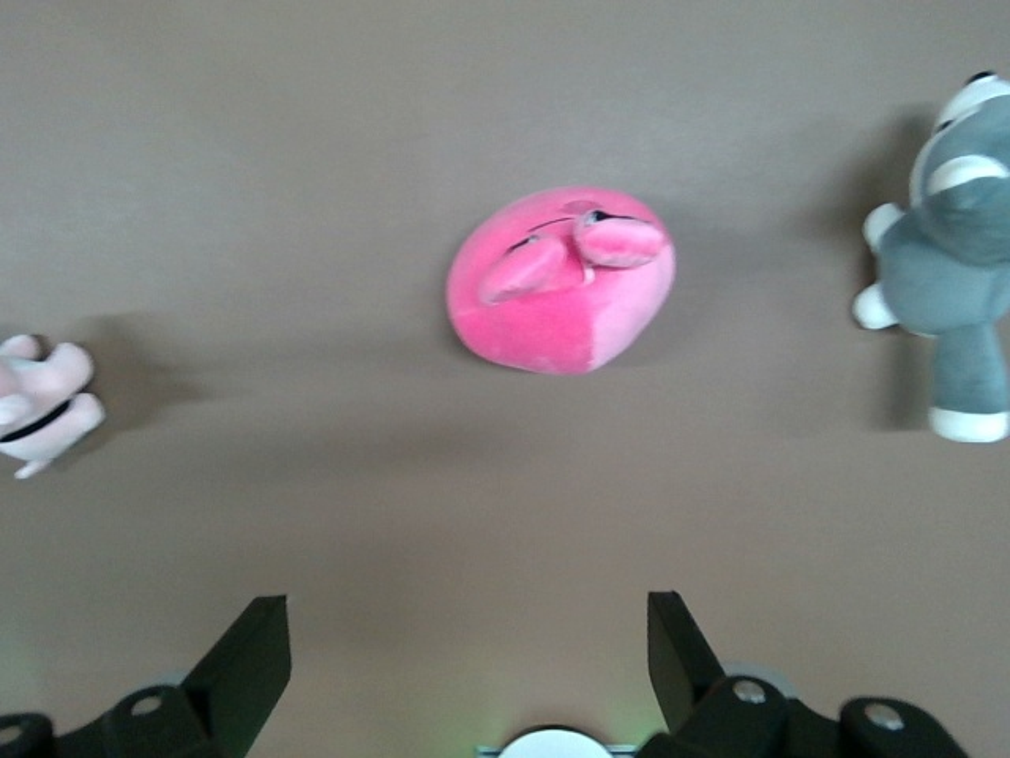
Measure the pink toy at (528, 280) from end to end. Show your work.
Real size ≈ 18.3 cm
Opposite edges: (448, 280), (673, 280)
Apparent size = 673 − 448 = 225 px
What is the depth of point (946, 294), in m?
0.48
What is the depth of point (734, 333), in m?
0.58
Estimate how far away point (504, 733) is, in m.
0.70
